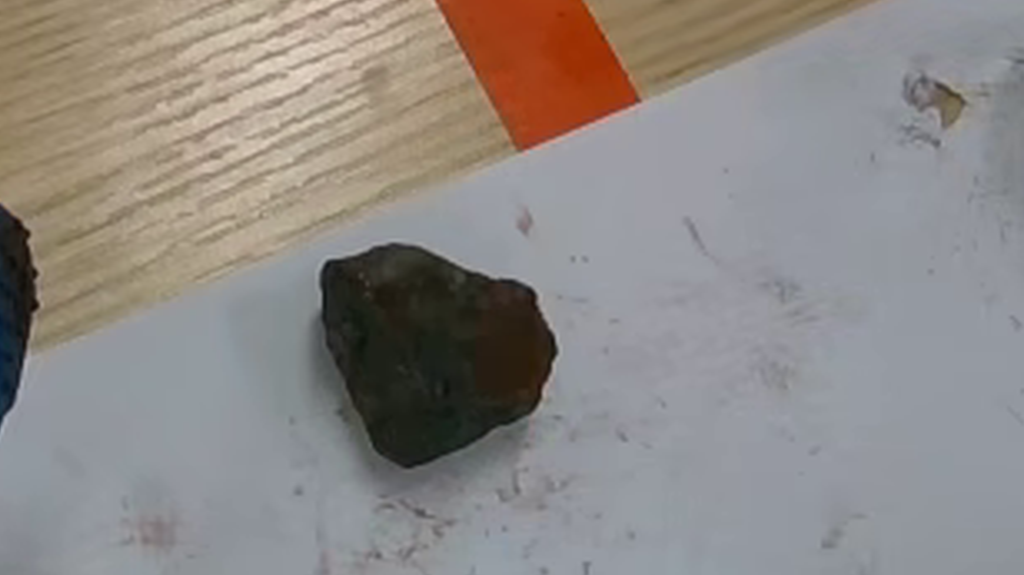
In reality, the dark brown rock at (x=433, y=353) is 2.4cm wide.
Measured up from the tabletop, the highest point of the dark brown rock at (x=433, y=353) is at 1.6cm.
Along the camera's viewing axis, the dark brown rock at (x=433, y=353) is 14.8cm out.
